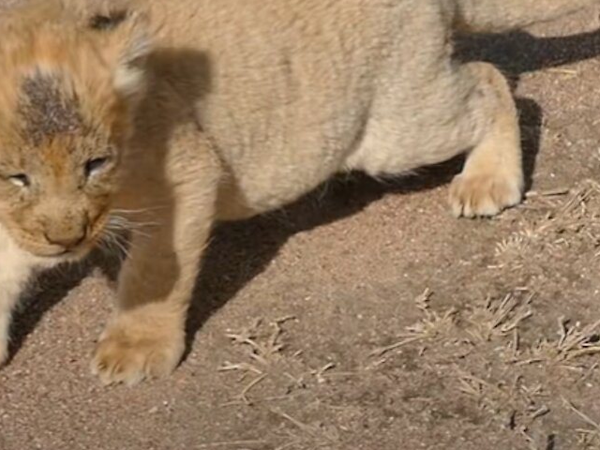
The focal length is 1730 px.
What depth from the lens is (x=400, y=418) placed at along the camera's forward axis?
231 inches

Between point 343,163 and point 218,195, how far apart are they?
70cm

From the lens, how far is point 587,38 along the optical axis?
8033 millimetres

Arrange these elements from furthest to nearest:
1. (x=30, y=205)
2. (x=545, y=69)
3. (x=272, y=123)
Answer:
(x=545, y=69) > (x=272, y=123) > (x=30, y=205)

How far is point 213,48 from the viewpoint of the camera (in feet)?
20.1

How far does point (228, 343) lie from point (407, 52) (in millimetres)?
1342

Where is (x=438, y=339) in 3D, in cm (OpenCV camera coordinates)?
(50, 41, 624)

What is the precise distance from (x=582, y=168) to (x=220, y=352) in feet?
6.29

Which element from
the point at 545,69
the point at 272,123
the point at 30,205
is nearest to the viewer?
the point at 30,205

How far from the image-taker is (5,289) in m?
6.03

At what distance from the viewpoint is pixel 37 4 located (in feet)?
18.7

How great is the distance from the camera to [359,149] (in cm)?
683

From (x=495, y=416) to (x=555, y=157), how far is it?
1.81 metres

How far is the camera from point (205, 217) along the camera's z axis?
6.04m

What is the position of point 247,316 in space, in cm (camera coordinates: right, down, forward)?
(-20, 34, 642)

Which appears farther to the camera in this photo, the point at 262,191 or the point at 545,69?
the point at 545,69

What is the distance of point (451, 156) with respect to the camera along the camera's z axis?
7.07 meters

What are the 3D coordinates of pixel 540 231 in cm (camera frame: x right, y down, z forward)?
(95, 2, 683)

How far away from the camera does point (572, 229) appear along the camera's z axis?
684 centimetres

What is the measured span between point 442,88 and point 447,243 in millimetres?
612

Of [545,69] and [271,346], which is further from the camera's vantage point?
[545,69]

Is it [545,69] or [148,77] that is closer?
[148,77]

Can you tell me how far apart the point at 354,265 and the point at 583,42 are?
198cm
